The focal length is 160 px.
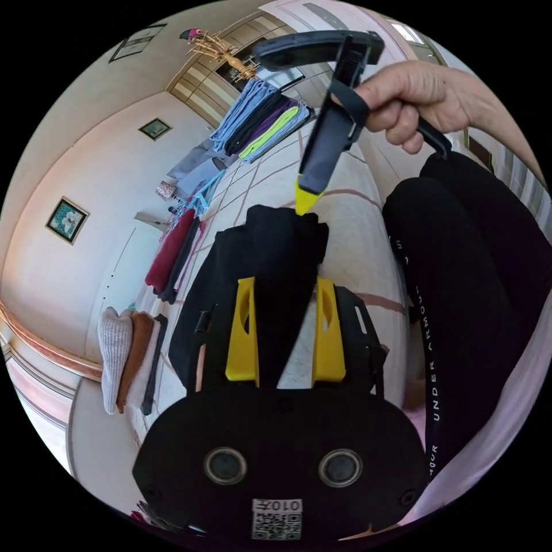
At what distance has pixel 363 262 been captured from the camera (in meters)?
0.214

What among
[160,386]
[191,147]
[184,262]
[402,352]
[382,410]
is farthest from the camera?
[191,147]

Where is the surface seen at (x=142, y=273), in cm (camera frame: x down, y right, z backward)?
(-11.3, -189.6, -179.6)

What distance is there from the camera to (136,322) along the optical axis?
44.2 centimetres

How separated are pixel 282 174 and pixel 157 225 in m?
2.563

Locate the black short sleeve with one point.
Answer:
(264,241)

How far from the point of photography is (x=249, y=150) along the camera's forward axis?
2.263 feet

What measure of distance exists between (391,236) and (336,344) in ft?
0.995

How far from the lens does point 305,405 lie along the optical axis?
4.6cm

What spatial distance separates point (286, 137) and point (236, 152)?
0.282m

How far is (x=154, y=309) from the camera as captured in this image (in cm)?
75.9

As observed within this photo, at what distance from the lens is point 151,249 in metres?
1.932

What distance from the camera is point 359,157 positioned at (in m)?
0.371

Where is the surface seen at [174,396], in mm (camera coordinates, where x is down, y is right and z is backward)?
(328, -295, -333)

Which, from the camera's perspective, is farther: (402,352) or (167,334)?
(167,334)

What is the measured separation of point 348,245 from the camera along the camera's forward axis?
0.228 m

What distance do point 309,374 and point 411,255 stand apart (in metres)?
0.249

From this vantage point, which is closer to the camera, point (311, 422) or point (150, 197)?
point (311, 422)
